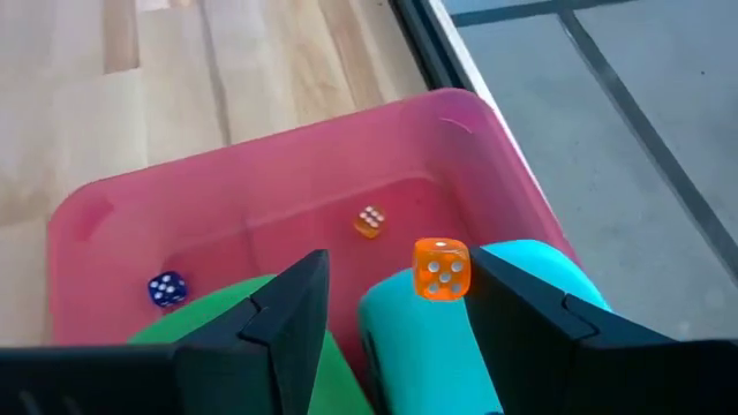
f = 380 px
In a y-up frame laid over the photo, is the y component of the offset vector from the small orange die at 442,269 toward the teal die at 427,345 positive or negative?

negative

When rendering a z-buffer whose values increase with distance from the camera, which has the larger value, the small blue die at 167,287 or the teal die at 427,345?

the small blue die

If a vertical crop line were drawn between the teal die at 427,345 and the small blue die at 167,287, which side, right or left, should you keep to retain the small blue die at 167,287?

left

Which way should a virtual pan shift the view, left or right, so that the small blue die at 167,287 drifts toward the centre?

left

